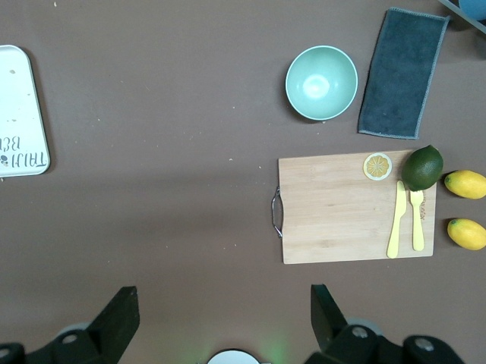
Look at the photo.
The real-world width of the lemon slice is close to 5.8cm.
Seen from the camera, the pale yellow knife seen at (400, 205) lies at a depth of 62.3cm.
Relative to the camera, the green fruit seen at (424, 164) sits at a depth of 54.6cm.
